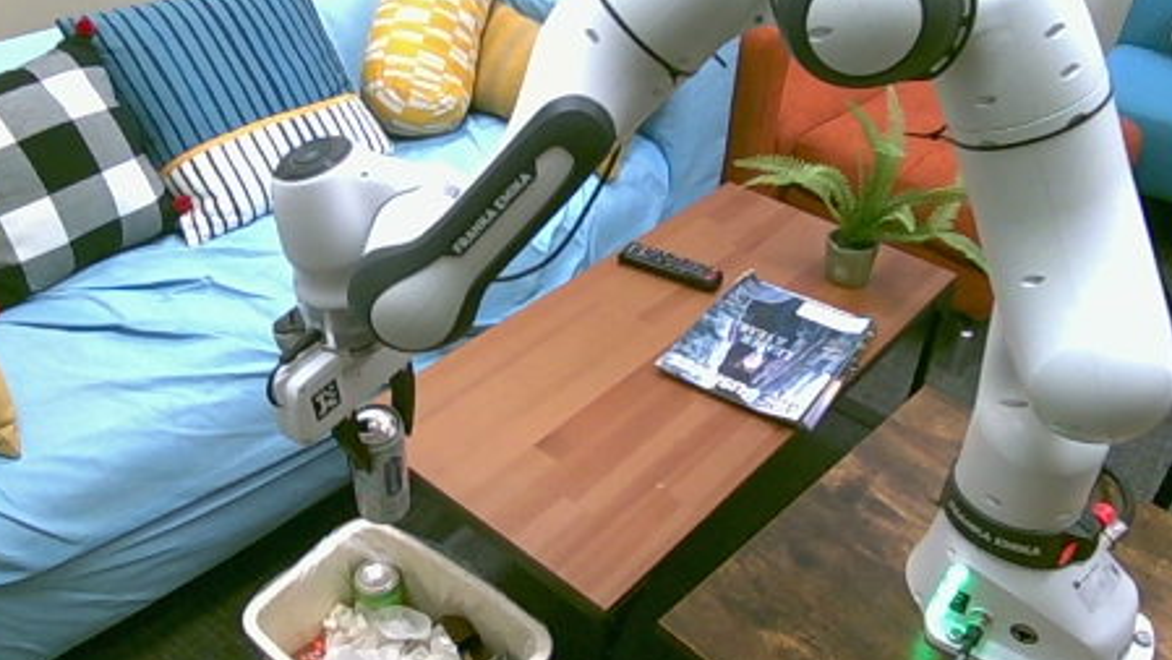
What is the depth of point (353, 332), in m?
0.91
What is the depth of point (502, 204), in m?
0.75
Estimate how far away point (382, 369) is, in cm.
98.5
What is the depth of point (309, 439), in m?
0.93
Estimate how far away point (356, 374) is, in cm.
95.6
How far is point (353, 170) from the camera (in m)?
0.83
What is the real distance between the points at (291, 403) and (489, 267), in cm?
24.8
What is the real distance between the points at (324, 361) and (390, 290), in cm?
17.0
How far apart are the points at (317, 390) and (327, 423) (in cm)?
4.2
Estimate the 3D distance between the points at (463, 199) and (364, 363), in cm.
26.3
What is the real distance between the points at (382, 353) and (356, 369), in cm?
3.3
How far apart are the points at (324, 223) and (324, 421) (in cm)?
20.1
